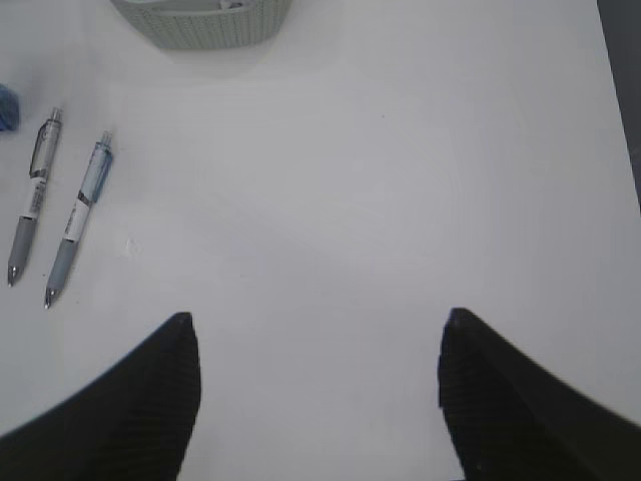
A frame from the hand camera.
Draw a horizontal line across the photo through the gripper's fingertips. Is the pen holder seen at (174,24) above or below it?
above
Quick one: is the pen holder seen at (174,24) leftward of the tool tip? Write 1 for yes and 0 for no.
1
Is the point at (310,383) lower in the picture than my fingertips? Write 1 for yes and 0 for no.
1
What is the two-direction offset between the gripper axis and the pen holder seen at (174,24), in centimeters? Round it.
left 10 cm / up 5 cm
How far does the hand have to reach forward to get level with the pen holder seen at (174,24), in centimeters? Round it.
31 cm
